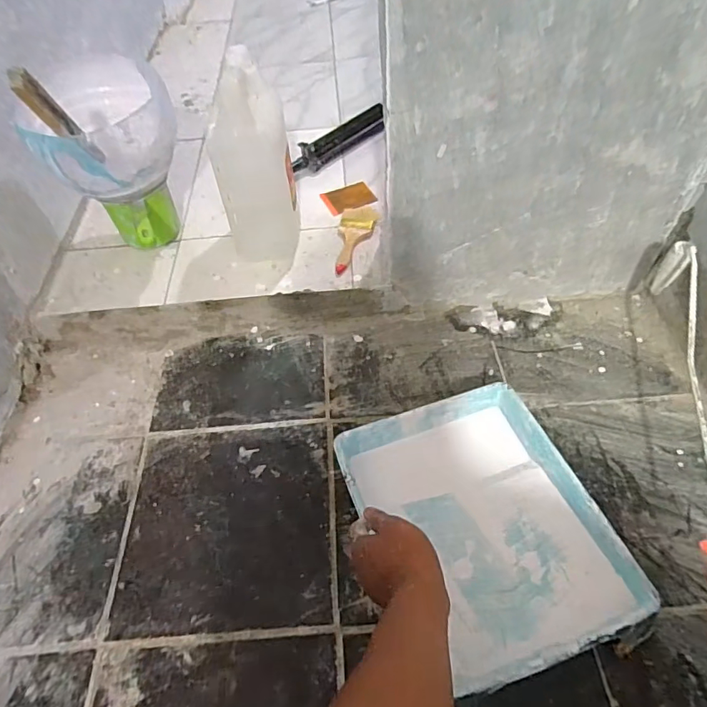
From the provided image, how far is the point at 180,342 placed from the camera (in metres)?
0.921

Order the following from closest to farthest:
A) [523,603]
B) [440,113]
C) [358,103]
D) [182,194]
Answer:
[523,603] < [440,113] < [182,194] < [358,103]

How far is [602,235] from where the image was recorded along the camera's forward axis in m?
0.818

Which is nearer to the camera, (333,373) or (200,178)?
(333,373)

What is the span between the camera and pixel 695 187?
2.474 feet

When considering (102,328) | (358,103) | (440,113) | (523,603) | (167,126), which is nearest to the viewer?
(523,603)

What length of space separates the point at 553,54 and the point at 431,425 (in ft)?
1.664

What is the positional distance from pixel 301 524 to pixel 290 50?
1.518 m

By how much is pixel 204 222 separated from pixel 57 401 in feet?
1.494

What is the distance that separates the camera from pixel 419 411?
29.02 inches

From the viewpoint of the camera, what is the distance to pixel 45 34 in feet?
3.318

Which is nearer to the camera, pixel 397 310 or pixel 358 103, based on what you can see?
pixel 397 310

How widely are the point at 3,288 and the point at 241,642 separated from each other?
701 mm

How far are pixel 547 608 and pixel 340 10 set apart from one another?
76.73 inches

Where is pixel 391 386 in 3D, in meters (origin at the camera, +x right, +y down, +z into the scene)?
(0.066, 0.057, 0.837)

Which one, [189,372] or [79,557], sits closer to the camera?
[79,557]

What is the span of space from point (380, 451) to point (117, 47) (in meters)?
1.372

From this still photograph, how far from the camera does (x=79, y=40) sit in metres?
1.146

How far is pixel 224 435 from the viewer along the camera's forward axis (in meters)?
0.795

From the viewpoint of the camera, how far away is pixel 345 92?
1.360 m

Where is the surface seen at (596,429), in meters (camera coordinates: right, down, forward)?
(0.380, 0.119, 0.771)

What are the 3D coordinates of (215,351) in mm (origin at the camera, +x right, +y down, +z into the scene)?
(-258, -3, 904)

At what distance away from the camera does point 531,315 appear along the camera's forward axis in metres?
0.926
